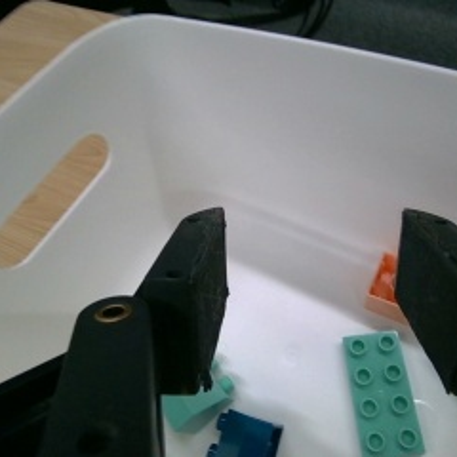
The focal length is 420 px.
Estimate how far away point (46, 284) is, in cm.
22.2
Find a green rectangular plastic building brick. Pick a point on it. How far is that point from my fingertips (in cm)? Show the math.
Where the fingertips would meet: at (311, 252), depth ~ 11.2 cm
Green rectangular plastic building brick: at (391, 437), depth ~ 20.5 cm
Ahead = object depth - fingertip depth = 20.5 - 11.2 = 9.3 cm
Right of the fingertips ~ 4.7 cm
Down from the fingertips ~ 9.8 cm
Straight-line distance = sqrt(ahead**2 + right**2 + down**2) = sqrt(9.3**2 + 4.7**2 + 9.8**2) = 14.3 cm
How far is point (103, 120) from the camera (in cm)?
21.8
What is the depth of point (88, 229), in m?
0.235
